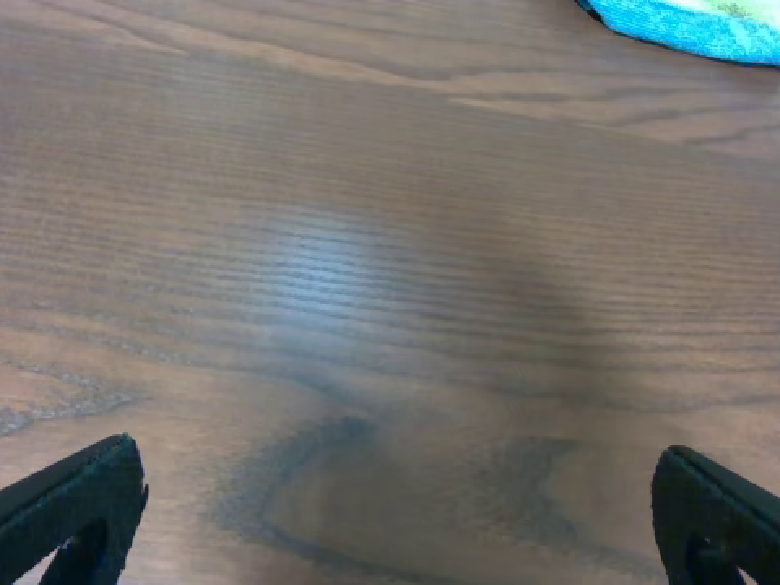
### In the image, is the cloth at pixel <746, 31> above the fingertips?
yes

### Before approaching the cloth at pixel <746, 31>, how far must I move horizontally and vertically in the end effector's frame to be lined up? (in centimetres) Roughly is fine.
23 centimetres to the right, then 8 centimetres up

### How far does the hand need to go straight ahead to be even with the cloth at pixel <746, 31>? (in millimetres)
313 millimetres

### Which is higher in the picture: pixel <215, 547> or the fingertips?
the fingertips

